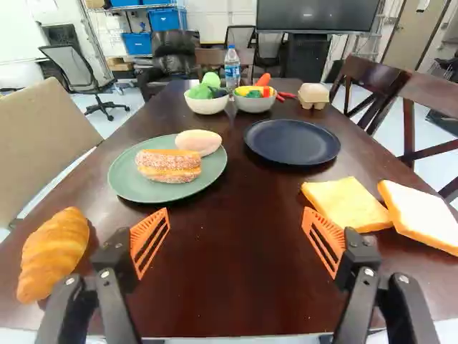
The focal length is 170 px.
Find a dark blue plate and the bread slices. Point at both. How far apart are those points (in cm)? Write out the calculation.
Dark blue plate: at (293, 142), depth ~ 47.3 cm
Bread slices: at (347, 204), depth ~ 28.5 cm
Offset across the image ~ 14.8 cm
Depth offset = 47.3 - 28.5 = 18.8 cm
Straight-line distance = sqrt(offset across the image**2 + depth offset**2) = sqrt(14.8**2 + 18.8**2) = 23.9 cm
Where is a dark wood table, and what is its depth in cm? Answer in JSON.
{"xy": [236, 287], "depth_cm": 21.1}
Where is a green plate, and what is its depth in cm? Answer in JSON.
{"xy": [129, 188], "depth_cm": 33.7}
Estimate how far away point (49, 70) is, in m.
3.087
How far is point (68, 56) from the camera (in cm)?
174.9
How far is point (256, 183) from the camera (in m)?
0.357
